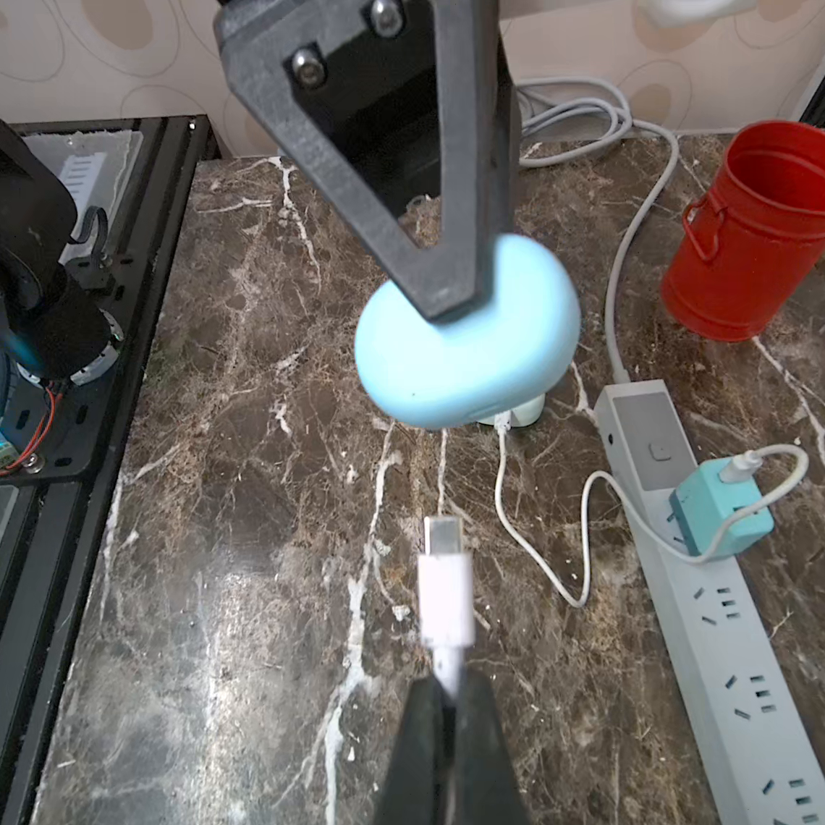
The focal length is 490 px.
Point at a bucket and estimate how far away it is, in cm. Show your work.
Pixel: (794, 179)
Edge pixels: (710, 188), (810, 270)
Size in the image = sqrt((810 - 710)^2 + (270 - 188)^2) = 129 px
Actual size ≈ 8.9 cm
Distance from the camera = focal length * actual size / size in the image = 490 * 8.9 / 129 = 33.8 cm
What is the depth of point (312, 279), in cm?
42.6
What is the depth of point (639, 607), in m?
0.297
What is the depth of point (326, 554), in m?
0.310
